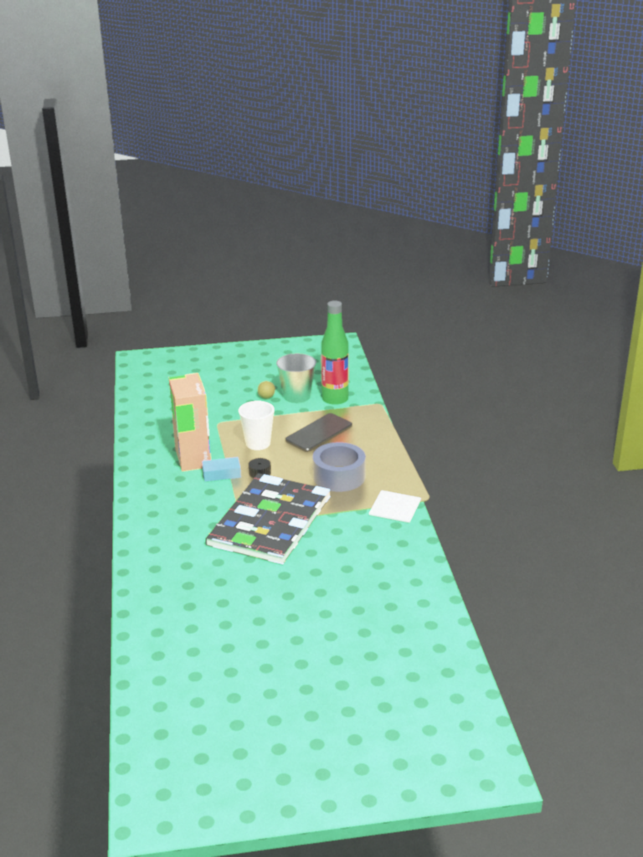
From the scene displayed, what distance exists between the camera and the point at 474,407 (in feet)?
13.015

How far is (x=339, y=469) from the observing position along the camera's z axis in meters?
2.138

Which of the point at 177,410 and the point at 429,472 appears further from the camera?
the point at 429,472

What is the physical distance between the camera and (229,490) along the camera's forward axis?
2.171 meters

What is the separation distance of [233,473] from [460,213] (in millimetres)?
3527

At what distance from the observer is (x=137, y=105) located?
6.265 metres

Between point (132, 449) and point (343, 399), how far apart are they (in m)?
0.478

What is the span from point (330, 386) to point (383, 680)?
0.860 metres

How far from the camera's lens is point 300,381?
242.1 cm

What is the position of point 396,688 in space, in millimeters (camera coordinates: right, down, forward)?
(116, 401, 1709)

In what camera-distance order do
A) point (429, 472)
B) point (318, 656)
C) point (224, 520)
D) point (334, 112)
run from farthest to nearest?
point (334, 112) > point (429, 472) > point (224, 520) > point (318, 656)

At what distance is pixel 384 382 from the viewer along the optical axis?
4.132 metres

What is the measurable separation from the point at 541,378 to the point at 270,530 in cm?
233.7

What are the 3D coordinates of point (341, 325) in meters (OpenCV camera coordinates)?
(0.042, -0.220, 2.375)

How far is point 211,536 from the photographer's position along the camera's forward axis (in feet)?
6.603

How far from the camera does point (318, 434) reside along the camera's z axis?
2324mm

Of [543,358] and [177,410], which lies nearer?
[177,410]
